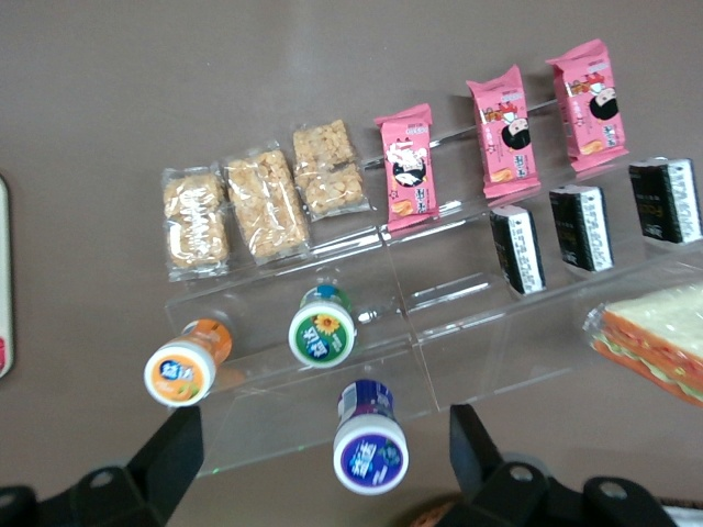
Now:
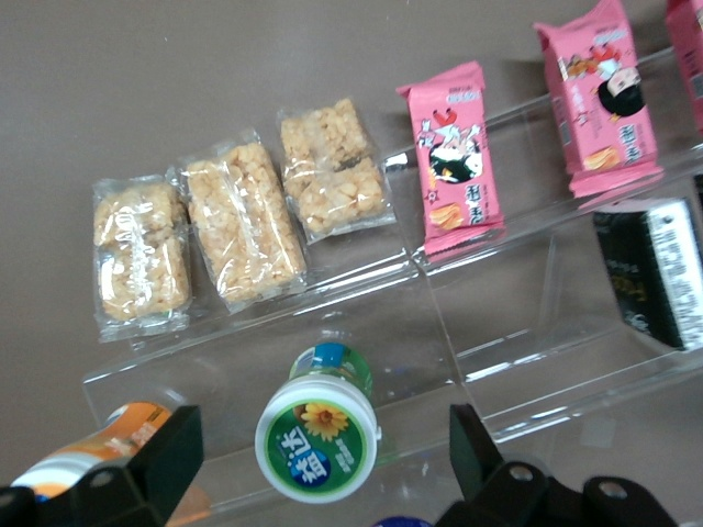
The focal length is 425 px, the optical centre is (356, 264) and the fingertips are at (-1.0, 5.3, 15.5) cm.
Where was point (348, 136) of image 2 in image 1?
[340, 148]
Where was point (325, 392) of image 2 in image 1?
[327, 308]
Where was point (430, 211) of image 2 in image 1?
[392, 203]
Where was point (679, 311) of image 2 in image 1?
[522, 272]
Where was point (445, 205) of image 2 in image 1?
[401, 200]
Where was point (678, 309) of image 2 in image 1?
[521, 271]
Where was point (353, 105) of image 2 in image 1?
[344, 125]
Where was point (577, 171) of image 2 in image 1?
[487, 182]
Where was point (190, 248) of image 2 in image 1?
[228, 219]
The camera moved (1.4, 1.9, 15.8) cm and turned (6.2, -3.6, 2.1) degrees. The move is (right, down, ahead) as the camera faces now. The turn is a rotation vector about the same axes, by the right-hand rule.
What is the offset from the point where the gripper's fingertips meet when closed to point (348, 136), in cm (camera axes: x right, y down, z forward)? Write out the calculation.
Same point in image 1: (340, 148)
Lens distortion: small
With the camera's turn undone = (340, 148) rotated by (-6.2, 3.6, -2.1) degrees = (363, 196)
Disparity in y = 196 − 136 = 60 px
Pixels from centre = 196 − 264 = -68 px
Depth = (focal length × move down − pixels from centre × move ahead) ÷ disparity = (425 × 1.9 − (-68) × 15.8) ÷ 60 = (807.5 − (-1074.4)) ÷ 60 = 1881.9 ÷ 60 = 31.4 cm
Right of the camera = (x − centre x) × depth ÷ focal length = (348 − 356) × 31.4 ÷ 425 = -0.6 cm
Down from the camera = (y − centre y) × depth ÷ focal length = (136 − 264) × 31.4 ÷ 425 = -9.5 cm
From the fingertips = (right, down, depth) − fingertips = (-0.6, -9.5, 31.4) − (-1.0, 5.3, 15.5) = (0.4, -14.8, 15.9) cm
Would closing now pinch that exact spot? no
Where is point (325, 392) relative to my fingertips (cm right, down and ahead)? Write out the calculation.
Same point in image 1: (327, 308)
Lens distortion: small
With the camera's turn undone = (327, 308) rotated by (-6.2, 3.6, -2.1) degrees = (356, 356)
Disparity in y = 356 − 392 = -36 px
Pixels from centre = 356 − 264 = 92 px
Depth = (focal length × move down − pixels from centre × move ahead) ÷ disparity = (425 × 1.9 − 92 × 15.8) ÷ (-36) = (807.5 − 1453.6) ÷ (-36) = -646.1 ÷ (-36) = 17.9 cm
Right of the camera = (x − centre x) × depth ÷ focal length = (325 − 356) × 17.9 ÷ 425 = -1.3 cm
Down from the camera = (y − centre y) × depth ÷ focal length = (392 − 264) × 17.9 ÷ 425 = 5.4 cm
From the fingertips = (right, down, depth) − fingertips = (-1.3, 5.4, 17.9) − (-1.0, 5.3, 15.5) = (-0.3, 0.1, 2.4) cm
Would closing now pinch that exact spot? no
